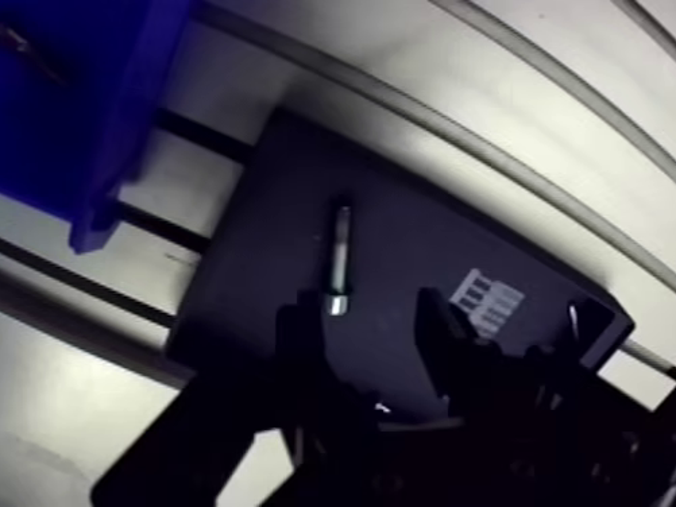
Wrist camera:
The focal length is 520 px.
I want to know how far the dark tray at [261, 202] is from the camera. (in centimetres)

22.4 centimetres

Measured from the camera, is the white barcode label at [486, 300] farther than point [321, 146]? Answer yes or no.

yes

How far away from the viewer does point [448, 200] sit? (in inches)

8.5 inches

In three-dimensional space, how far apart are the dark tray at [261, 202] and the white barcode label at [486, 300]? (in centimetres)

12.2 centimetres

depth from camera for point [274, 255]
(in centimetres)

23.6 centimetres

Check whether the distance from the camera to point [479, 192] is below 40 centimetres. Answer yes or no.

yes

